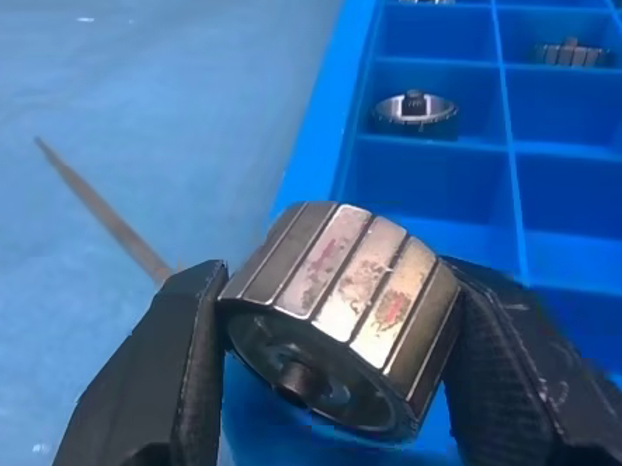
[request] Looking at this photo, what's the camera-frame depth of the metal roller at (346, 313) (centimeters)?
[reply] About 7.5 cm.
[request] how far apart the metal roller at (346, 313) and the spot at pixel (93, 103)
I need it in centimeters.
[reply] It comes to 26.5 cm.
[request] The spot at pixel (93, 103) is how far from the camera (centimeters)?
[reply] Estimated at 29.4 cm.
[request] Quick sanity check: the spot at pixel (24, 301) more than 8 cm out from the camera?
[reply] Yes
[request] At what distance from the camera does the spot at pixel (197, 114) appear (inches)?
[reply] Approximately 11.1 in.
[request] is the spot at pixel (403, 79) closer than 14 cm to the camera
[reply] No
